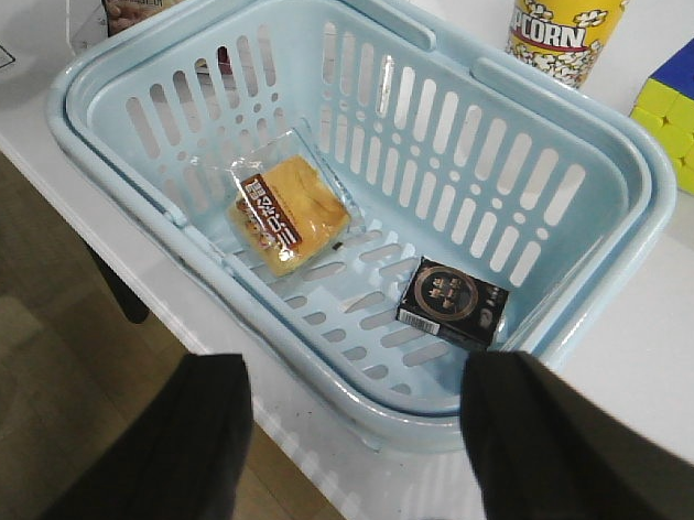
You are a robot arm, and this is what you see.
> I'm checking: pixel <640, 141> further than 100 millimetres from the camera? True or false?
true
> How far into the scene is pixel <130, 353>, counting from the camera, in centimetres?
125.5 centimetres or so.
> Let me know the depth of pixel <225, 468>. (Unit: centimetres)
Around 8.7 centimetres.
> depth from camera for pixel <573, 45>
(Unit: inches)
Approximately 20.1 inches.
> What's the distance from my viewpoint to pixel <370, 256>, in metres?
It's roughly 0.466 metres from the lens.
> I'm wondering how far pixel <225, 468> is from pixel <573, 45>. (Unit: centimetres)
Roughly 53.6 centimetres in a straight line.
